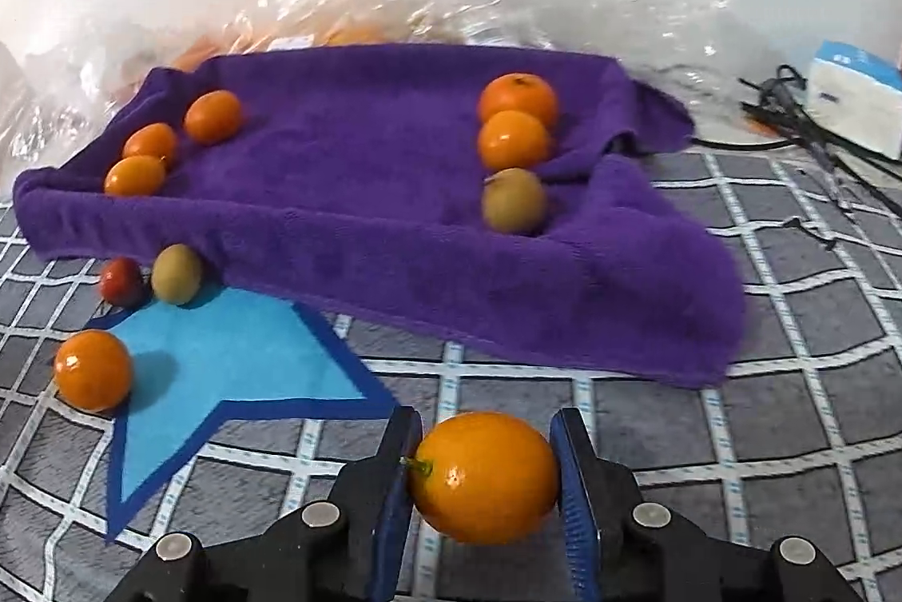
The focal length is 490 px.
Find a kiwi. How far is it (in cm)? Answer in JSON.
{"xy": [513, 201], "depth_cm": 18.8}
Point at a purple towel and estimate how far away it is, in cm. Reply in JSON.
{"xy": [349, 225], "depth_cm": 15.9}
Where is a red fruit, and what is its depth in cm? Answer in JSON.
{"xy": [121, 281], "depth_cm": 17.6}
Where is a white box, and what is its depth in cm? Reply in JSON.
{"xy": [860, 97], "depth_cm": 26.7}
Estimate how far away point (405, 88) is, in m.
0.32
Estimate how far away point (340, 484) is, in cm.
8.5
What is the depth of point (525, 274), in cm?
14.8
